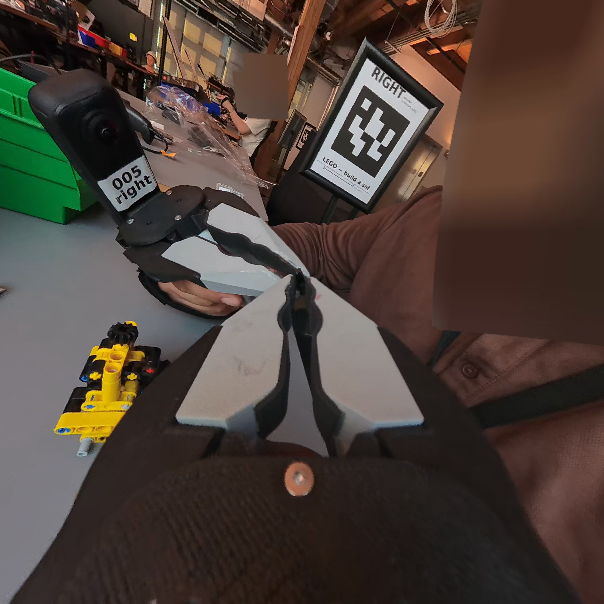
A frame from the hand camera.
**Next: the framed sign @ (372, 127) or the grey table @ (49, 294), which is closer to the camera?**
the grey table

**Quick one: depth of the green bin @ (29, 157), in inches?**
about 9.9 in

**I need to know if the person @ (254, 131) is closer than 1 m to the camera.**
no

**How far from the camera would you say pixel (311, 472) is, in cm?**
about 5.1 cm

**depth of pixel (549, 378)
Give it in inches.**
about 7.4 in

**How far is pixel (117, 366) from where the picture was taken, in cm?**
about 13.0 cm

